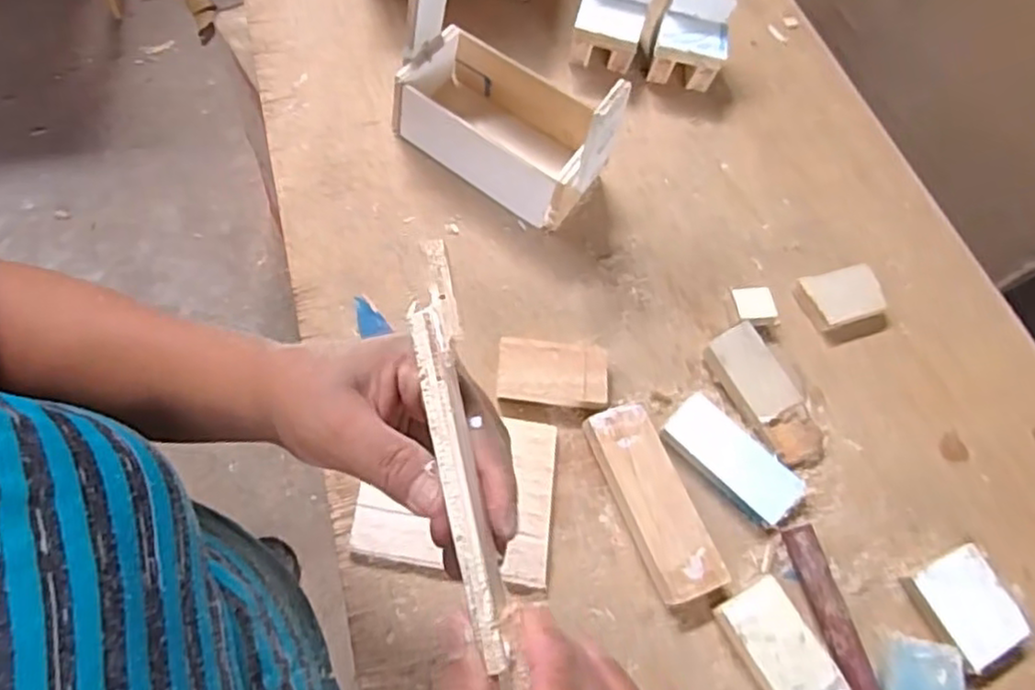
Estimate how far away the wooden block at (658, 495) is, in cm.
44.4
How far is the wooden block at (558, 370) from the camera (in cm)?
48.3
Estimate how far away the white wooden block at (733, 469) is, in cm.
45.6
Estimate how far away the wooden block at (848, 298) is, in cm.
51.9
